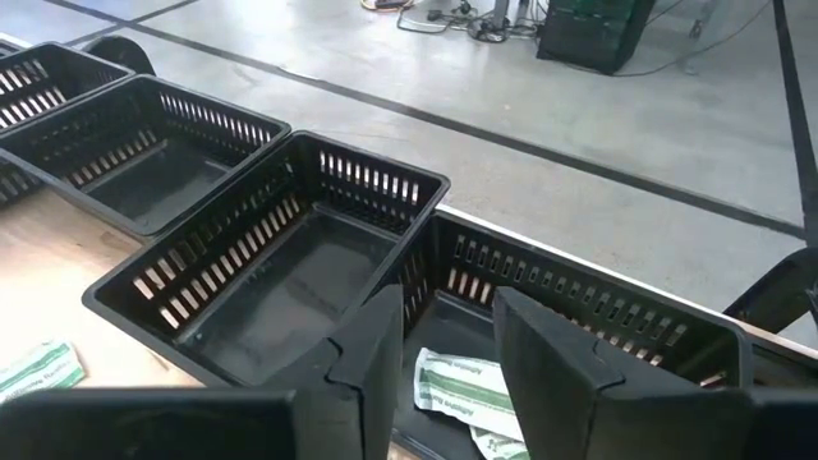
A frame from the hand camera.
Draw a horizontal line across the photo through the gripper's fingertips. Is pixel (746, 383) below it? Yes.
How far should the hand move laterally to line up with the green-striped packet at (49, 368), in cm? Left: 19.8 centimetres.
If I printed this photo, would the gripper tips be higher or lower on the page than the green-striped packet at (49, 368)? Higher.
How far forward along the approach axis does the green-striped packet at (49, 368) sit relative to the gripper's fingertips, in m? Approximately 0.079 metres.
